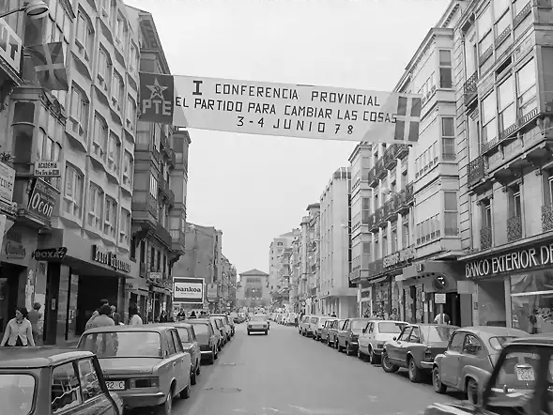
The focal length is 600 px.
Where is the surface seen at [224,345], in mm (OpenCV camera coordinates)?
(-2764, 7412, 31954)

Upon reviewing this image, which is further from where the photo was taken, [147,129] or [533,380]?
[147,129]

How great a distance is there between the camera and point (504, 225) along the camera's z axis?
75.9ft

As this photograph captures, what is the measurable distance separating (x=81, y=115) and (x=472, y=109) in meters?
17.0

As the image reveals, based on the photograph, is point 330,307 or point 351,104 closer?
point 351,104

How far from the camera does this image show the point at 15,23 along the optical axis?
18.0 meters

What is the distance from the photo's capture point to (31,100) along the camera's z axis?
1885 centimetres

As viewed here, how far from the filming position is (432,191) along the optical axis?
3017 cm

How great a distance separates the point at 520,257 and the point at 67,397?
735 inches

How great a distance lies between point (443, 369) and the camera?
42.4 feet

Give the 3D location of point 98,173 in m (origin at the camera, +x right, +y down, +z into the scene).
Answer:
(-8.23, -1.58, 27.47)

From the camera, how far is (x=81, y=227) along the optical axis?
2453 cm

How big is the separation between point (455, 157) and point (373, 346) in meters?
11.9

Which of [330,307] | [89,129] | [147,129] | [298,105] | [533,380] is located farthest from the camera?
[330,307]

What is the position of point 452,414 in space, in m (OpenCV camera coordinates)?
(1.43, 1.69, 4.89)

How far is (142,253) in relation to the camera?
39.5 m

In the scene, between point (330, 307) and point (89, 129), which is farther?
point (330, 307)

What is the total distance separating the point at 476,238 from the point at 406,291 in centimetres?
1252

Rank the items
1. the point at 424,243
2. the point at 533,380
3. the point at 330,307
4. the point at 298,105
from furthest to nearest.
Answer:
the point at 330,307, the point at 424,243, the point at 298,105, the point at 533,380

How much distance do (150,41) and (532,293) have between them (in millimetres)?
28460

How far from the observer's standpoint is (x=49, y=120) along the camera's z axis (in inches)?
800

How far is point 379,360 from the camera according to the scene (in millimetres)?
20982

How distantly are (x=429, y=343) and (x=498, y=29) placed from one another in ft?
46.9
